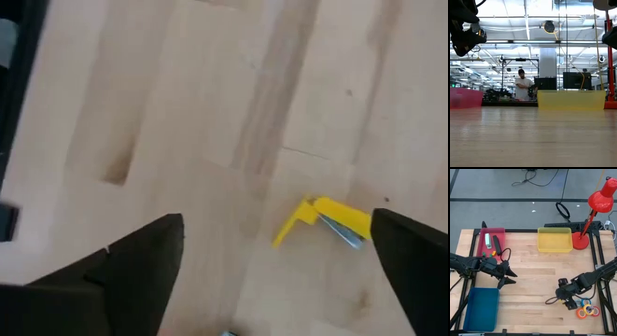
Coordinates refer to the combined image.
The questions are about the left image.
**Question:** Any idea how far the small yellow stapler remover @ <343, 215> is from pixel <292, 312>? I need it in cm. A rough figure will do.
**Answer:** 7 centimeters

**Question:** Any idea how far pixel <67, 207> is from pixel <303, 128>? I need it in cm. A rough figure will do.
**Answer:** 17 centimeters

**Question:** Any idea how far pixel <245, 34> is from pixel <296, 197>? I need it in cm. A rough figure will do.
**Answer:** 11 centimeters

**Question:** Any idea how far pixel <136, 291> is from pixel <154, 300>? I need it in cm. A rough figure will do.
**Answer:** 1 centimeter

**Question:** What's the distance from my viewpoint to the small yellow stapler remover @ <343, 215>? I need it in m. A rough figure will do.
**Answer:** 0.17 meters

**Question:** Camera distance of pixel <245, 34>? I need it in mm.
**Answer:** 194 millimeters

